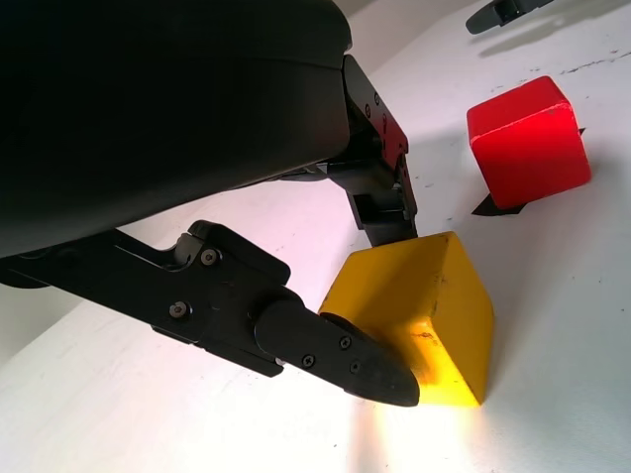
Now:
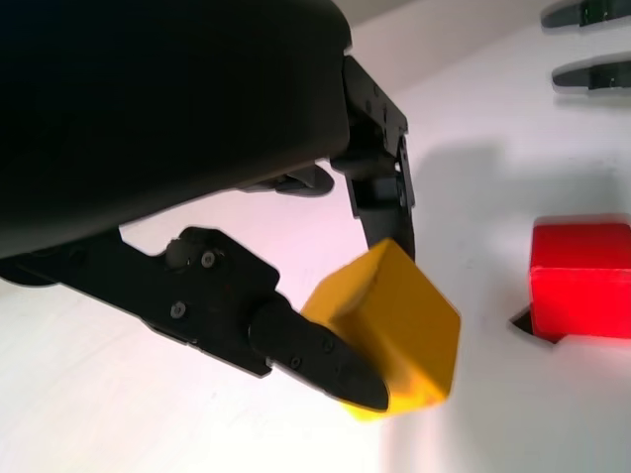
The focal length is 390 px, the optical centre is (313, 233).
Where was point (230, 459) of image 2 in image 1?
[241, 409]
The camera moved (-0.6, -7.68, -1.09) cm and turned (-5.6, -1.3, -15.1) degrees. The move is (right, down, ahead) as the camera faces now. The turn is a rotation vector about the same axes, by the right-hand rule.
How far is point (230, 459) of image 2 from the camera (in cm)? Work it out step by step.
Match in image 1: (241, 409)
Lens distortion: small
Without the rotation = (241, 409) rotated by (5.6, 1.3, 15.1) degrees = (216, 342)
Parallax in y = 342 - 459 = -117 px
Pixels from centre = 342 - 233 = 109 px
Depth = (focal length · move down - pixels from centre · move ahead) / parallax = (390 · (-7.68) - 109 · (-1.09)) / (-117) = (-2995.2 - (-118.81)) / (-117) = -2876.39 / (-117) = 24.6 cm
